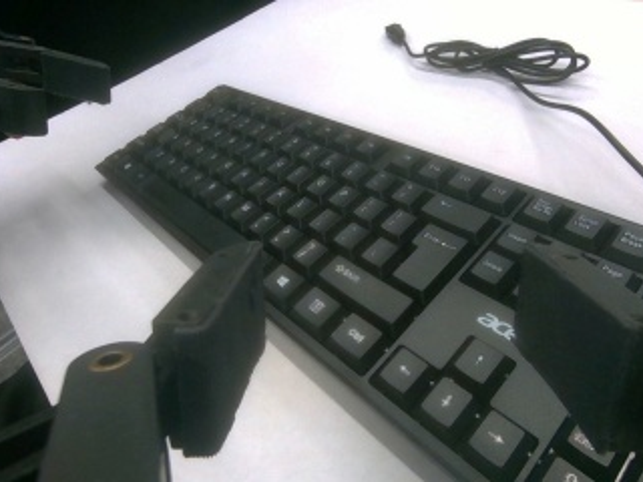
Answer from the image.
Point to any arrow keys, then give the depth in m.

(459, 386), 0.15 m

